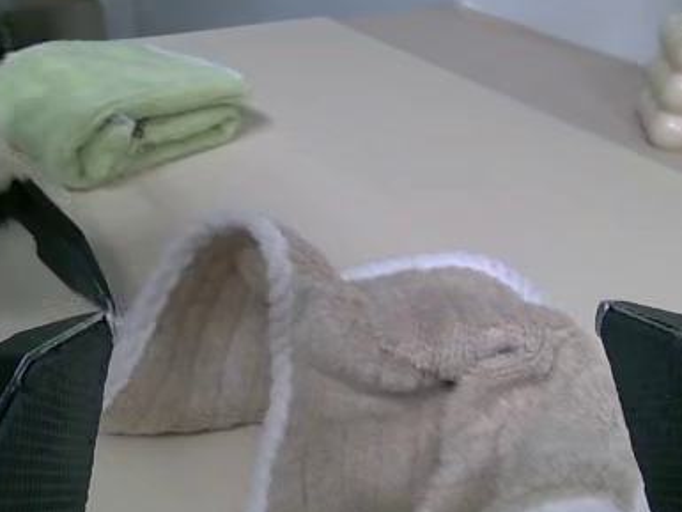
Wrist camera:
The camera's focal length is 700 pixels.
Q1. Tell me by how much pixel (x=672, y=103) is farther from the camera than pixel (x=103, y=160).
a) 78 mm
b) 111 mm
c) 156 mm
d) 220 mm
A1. b)

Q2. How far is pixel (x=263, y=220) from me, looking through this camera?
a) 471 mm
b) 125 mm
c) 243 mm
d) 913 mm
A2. c)

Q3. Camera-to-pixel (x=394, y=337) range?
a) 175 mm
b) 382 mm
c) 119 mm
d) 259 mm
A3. d)

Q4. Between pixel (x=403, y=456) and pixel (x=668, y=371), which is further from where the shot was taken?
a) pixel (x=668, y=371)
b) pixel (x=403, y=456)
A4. b)

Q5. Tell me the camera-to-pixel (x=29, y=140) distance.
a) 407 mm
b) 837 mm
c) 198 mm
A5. a)

